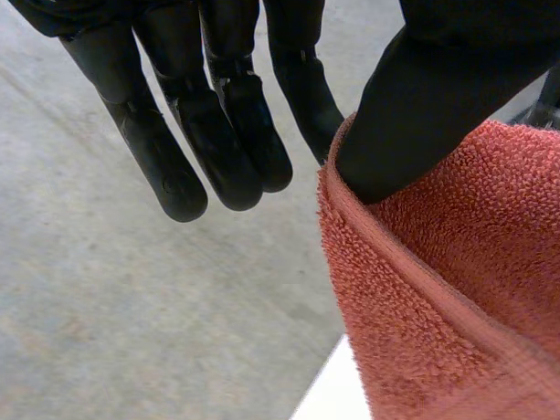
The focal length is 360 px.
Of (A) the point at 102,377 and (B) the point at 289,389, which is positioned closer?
(A) the point at 102,377

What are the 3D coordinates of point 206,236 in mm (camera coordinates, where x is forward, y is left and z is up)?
(720, 147, -54)

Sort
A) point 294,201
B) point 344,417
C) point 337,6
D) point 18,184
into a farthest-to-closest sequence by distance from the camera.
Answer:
point 337,6 → point 294,201 → point 18,184 → point 344,417

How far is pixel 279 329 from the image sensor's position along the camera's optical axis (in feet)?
2.346

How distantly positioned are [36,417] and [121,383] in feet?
0.415

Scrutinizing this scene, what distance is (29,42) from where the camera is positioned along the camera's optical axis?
2.329ft

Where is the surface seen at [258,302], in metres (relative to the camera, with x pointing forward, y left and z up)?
(0.717, 0.042, -0.186)

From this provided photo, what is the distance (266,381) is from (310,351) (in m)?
0.105

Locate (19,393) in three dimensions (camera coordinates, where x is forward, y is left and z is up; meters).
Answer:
(0.556, 0.411, -0.291)

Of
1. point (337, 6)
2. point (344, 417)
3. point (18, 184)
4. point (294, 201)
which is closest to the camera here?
point (344, 417)

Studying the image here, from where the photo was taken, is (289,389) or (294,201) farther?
(294,201)

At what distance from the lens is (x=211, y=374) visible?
653 mm

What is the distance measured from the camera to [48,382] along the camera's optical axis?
0.572 m

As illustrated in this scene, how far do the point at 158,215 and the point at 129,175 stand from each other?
99 mm

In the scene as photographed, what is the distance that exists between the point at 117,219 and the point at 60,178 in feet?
0.418

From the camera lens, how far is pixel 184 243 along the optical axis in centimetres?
70.2

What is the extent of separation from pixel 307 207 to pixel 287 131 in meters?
0.188

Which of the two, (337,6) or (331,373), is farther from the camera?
(337,6)

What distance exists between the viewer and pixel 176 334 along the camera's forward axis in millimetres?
653

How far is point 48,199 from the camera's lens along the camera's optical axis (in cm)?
64.6

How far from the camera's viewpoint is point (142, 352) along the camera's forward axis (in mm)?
627

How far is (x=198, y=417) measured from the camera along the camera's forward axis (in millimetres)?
627

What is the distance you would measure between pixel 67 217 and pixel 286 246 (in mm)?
424
